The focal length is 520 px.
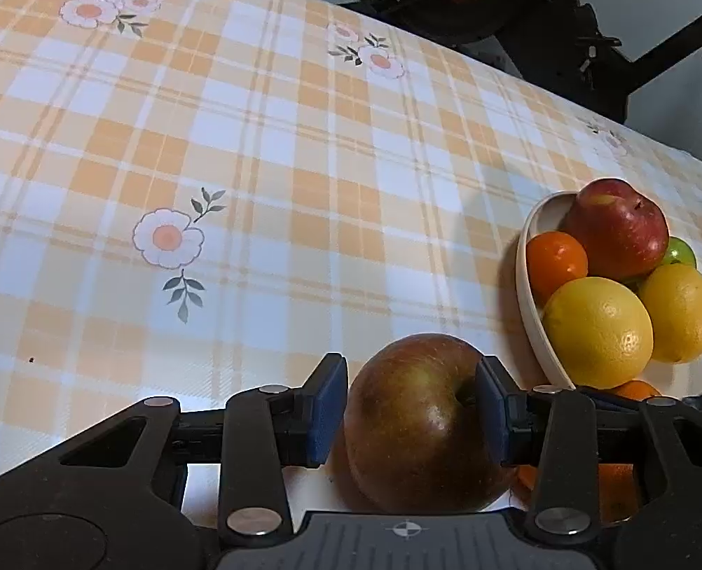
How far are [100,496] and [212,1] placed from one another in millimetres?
344

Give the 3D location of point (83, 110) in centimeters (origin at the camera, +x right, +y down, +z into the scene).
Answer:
(-13.5, -8.2, 22.4)

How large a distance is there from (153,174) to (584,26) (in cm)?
102.6

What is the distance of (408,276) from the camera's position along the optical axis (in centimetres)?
25.7

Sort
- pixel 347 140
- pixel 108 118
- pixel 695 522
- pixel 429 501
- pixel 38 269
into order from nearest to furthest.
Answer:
pixel 695 522 → pixel 429 501 → pixel 38 269 → pixel 108 118 → pixel 347 140

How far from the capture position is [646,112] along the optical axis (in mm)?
1263

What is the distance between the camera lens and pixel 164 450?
0.275 feet

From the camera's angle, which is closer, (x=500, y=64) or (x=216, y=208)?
(x=216, y=208)

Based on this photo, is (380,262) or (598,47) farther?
(598,47)

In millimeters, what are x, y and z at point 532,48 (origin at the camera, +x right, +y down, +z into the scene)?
(457, -604, 1186)

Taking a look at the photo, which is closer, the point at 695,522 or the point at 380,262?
the point at 695,522

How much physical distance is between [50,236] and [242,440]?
15.0 centimetres

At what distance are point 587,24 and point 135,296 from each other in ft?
3.52

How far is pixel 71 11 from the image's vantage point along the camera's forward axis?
0.26 m

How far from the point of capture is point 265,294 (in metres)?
0.22

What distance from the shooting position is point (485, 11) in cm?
118.2

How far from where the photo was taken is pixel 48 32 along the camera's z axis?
0.787ft

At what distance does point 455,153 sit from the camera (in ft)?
1.09

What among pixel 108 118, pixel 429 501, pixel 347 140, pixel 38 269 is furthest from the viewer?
pixel 347 140

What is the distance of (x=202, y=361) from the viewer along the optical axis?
0.19 metres

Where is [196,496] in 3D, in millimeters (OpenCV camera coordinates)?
(-51, 69, 155)

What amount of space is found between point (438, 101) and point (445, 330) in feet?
0.63

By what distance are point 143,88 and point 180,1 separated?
103 millimetres
